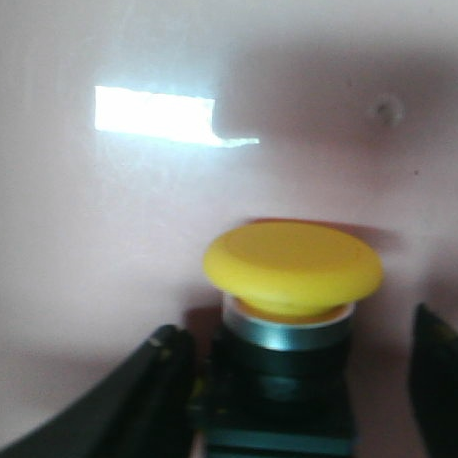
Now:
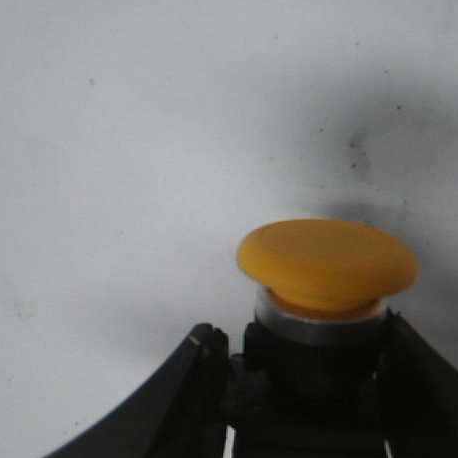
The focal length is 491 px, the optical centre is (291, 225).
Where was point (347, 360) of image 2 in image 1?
moved
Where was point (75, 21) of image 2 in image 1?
out of view
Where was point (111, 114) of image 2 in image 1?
out of view
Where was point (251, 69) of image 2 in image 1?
out of view
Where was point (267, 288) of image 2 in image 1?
moved
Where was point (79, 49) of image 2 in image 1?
out of view
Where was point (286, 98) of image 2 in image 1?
out of view
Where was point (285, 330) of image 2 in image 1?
moved
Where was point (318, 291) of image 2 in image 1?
moved
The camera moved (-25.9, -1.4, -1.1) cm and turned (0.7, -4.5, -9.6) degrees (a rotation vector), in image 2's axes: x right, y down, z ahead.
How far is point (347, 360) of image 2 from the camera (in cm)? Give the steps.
Same point in image 1: it moved, so can't triangulate
Depth ≈ 9.7 cm
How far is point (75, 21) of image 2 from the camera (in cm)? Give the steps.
Same point in image 1: out of view, so can't triangulate
Depth ≈ 16.4 cm
